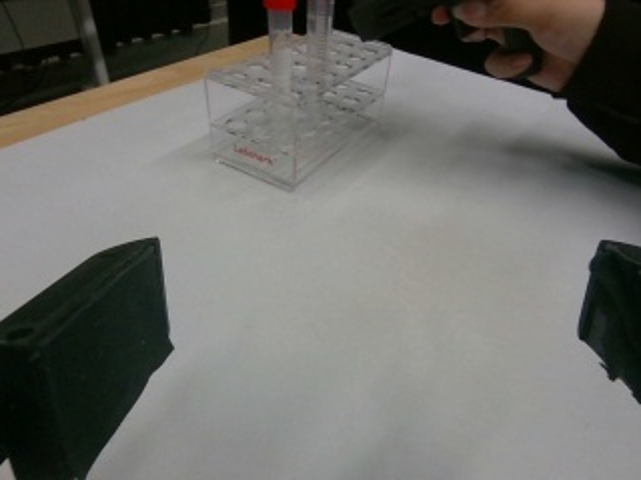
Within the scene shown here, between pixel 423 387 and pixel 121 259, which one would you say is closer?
pixel 121 259

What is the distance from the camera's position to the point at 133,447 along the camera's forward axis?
7.35 inches

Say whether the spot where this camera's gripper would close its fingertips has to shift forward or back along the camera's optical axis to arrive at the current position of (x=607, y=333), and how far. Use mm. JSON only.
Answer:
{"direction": "back", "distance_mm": 34}

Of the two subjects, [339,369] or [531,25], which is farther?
[531,25]

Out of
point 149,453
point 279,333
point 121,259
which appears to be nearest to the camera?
point 121,259

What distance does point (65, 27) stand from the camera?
5.086ft

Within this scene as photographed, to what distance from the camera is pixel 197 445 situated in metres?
0.189

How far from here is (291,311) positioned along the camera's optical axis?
24.8 centimetres

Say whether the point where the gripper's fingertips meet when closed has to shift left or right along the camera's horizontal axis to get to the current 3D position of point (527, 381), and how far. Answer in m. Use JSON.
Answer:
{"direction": "right", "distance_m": 0.095}

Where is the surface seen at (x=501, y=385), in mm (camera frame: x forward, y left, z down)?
(219, -93, 74)

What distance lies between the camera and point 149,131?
0.390 m

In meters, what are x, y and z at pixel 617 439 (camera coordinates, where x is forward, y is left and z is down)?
(0.200, -0.141, 0.094)

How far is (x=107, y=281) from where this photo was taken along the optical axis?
72 millimetres

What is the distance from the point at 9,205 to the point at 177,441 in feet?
0.712

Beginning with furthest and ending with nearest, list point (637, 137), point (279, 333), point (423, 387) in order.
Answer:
point (637, 137) > point (279, 333) > point (423, 387)

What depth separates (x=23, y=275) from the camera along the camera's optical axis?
255mm

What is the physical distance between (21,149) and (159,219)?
151 mm

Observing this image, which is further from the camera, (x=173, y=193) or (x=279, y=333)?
(x=173, y=193)

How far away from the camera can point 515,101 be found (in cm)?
50.1

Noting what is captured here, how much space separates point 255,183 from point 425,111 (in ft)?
0.739

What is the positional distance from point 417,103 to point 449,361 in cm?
33.1

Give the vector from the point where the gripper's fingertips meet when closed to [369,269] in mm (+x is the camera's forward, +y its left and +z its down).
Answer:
(165, -19, 11)

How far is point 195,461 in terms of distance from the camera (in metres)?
0.184

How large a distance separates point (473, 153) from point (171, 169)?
0.267 meters

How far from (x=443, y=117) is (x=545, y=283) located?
0.238 meters

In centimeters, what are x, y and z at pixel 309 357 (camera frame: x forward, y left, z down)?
(22.6, 0.5, 6.1)

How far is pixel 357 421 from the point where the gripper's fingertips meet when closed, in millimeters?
117
